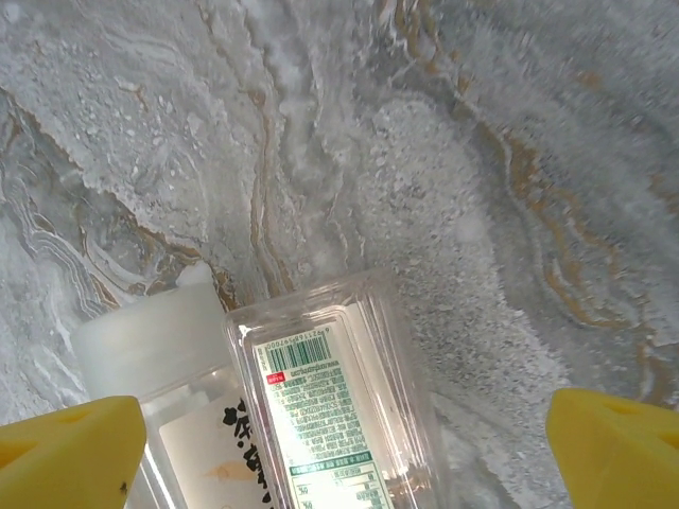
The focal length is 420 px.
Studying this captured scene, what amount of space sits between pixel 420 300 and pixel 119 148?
0.542 feet

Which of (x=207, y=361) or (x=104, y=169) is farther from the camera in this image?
(x=104, y=169)

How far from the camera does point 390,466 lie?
4.85 inches

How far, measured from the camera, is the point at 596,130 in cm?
16.2

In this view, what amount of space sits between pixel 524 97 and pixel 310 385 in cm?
14.0

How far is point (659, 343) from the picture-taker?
0.16 m

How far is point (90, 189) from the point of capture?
0.689ft

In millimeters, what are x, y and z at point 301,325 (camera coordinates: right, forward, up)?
(-12, 129, -22)

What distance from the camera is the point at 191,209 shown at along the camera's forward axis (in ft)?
0.65

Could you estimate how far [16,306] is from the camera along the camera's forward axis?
219mm

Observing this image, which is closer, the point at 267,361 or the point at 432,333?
the point at 267,361

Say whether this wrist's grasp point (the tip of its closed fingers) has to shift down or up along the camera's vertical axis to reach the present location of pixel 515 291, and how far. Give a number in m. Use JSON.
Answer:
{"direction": "up", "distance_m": 0.021}

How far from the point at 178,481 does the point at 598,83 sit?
215mm

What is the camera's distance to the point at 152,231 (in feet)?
0.67

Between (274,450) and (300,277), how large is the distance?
78 mm

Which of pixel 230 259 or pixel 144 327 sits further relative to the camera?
pixel 230 259

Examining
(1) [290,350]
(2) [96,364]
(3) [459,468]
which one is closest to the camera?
(1) [290,350]

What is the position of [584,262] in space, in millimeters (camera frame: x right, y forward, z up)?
(96, 163, -3)

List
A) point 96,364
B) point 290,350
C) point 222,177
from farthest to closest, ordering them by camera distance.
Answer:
point 222,177 → point 96,364 → point 290,350

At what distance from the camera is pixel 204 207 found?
19.7 cm

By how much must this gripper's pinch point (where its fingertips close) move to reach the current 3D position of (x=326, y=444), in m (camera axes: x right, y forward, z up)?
(-0.005, 0.031, -0.022)

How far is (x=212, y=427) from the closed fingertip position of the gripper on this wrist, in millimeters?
74

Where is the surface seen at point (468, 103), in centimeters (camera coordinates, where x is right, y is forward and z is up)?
(5.3, 17.2, 6.3)

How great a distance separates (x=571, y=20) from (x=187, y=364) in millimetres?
200

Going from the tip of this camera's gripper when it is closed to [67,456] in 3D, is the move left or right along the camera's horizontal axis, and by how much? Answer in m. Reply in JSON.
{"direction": "left", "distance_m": 0.048}

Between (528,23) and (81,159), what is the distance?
0.720 ft

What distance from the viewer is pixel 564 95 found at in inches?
6.48
